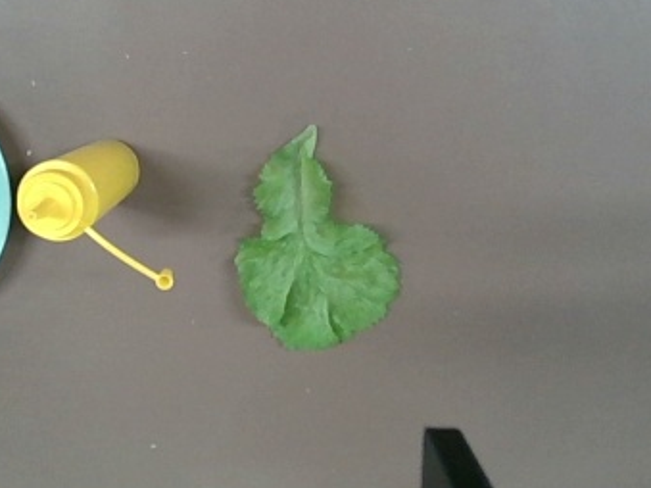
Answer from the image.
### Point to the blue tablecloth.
I can't spot any blue tablecloth.

